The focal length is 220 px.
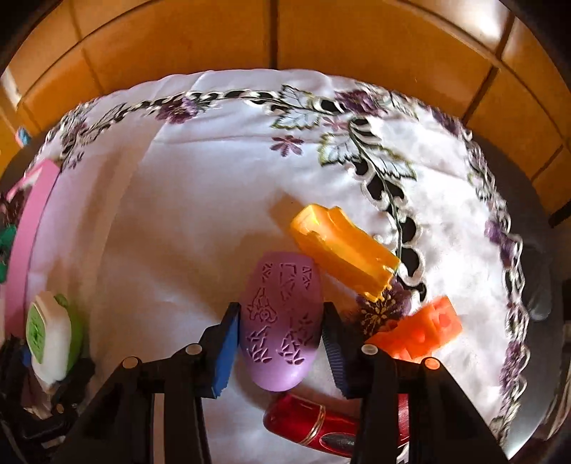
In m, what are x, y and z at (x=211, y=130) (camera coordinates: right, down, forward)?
(-0.066, -0.113, 0.179)

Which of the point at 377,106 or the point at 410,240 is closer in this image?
the point at 410,240

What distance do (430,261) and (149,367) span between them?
184 mm

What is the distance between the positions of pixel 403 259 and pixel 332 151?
0.351 feet

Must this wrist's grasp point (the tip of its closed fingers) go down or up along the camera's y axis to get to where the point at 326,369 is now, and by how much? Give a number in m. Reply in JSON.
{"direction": "down", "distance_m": 0.034}

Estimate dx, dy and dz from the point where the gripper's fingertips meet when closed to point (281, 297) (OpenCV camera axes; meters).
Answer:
(-0.001, -0.014, -0.025)

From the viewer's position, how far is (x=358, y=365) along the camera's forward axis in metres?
0.072

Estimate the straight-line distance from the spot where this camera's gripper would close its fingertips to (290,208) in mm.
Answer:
69

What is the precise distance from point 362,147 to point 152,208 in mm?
187

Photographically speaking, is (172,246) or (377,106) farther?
(377,106)

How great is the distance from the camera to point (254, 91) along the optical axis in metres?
0.206

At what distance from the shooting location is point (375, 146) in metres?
0.178

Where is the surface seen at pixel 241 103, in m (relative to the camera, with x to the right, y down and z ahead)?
(-0.042, -0.156, 0.195)

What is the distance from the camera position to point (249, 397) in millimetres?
105

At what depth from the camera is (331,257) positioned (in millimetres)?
122

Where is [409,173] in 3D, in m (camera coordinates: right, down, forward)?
(0.119, -0.070, 0.169)

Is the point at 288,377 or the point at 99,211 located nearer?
the point at 288,377

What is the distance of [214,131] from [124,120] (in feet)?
0.493

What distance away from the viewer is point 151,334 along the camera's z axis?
11.5 cm

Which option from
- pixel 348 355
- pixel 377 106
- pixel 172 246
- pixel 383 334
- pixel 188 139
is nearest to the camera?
pixel 348 355

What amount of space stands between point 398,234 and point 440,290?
0.181 ft

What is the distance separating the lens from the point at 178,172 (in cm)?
16.0

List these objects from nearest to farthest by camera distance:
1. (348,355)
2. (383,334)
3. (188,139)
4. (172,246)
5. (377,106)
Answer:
(348,355)
(383,334)
(172,246)
(188,139)
(377,106)

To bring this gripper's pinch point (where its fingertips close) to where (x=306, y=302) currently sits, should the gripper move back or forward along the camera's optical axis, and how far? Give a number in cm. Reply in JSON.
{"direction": "back", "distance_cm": 2.6}

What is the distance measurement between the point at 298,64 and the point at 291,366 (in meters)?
0.395

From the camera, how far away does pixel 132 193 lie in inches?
5.90

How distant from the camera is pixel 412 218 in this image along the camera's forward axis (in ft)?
0.500
